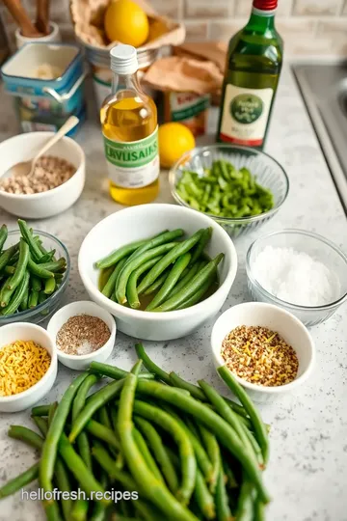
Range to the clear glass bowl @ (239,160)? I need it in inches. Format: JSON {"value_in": 35.6}
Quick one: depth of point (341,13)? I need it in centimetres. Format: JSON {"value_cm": 103.0}
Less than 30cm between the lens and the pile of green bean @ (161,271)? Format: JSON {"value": false}
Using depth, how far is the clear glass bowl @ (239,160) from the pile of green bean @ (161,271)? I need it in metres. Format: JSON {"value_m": 0.231}
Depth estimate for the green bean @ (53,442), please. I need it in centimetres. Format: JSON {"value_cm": 62.0}
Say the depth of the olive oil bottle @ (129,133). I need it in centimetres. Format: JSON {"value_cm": 79.5}
